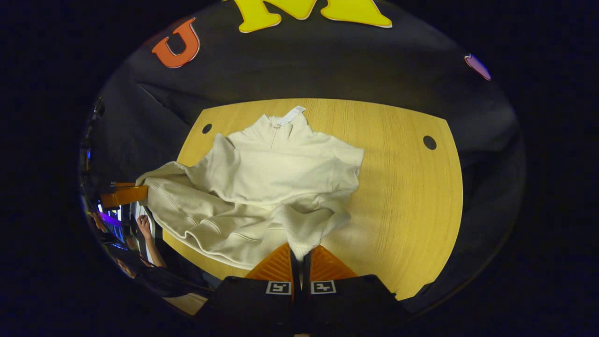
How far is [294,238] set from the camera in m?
0.125

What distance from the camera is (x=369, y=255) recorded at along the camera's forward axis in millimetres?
291

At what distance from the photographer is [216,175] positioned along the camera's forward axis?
0.399m

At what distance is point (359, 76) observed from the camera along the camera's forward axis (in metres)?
0.330

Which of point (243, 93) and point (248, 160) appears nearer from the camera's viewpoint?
point (248, 160)

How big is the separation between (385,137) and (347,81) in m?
0.229

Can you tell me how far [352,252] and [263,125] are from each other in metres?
0.500

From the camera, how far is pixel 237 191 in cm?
39.3

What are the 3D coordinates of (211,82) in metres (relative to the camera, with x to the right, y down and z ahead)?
(-0.353, -0.405, 0.414)

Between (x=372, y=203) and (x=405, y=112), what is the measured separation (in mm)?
404

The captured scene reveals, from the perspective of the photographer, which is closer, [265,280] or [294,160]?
[265,280]

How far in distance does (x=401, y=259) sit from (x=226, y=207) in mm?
492

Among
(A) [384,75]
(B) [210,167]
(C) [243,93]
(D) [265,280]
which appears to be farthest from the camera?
(C) [243,93]

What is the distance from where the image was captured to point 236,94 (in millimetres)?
502

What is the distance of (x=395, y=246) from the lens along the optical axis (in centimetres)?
28.2

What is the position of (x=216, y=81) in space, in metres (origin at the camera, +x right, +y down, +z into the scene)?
(-0.326, -0.401, 0.409)

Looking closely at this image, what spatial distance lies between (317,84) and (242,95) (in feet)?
1.037

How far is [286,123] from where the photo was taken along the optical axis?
0.453 metres

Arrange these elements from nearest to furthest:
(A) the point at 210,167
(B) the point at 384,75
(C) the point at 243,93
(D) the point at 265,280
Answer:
1. (D) the point at 265,280
2. (B) the point at 384,75
3. (A) the point at 210,167
4. (C) the point at 243,93

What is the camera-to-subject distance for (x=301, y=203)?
329mm

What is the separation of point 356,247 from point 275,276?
1.001 ft

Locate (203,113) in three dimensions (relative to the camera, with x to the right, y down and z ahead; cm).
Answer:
(-50.9, -35.5, 61.1)
